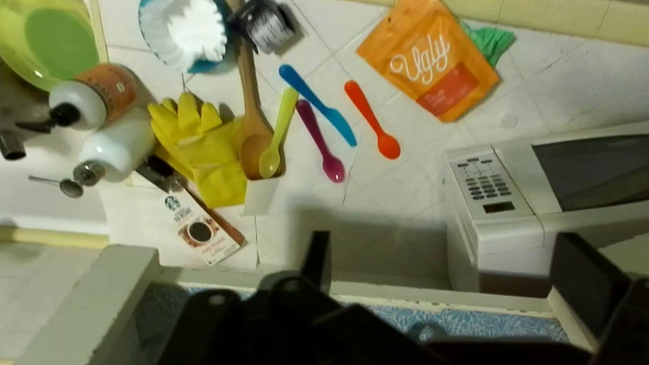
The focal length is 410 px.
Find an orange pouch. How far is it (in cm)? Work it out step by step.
Pixel: (432, 67)
Edges: (404, 92), (461, 26)
Size in the image = sqrt((461 - 404)**2 + (92 - 26)**2) = 87 px
Actual size ~ 12.6 cm
Depth = focal length * actual size / size in the image = 410 * 12.6 / 87 = 59.4 cm
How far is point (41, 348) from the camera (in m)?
0.289
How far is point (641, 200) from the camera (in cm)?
52.0
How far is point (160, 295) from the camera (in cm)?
39.3
